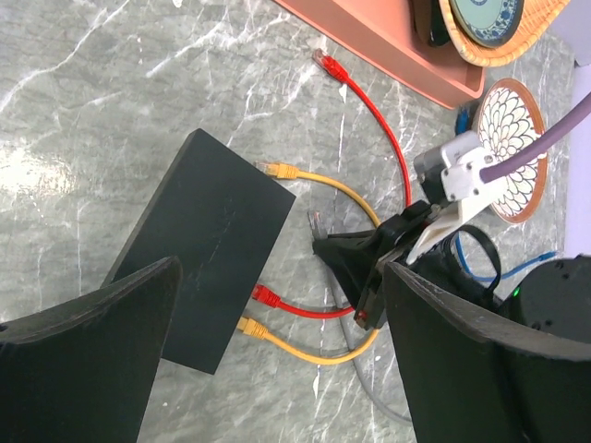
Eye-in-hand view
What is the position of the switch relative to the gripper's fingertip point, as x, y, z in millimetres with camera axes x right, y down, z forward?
-58, 1, 120
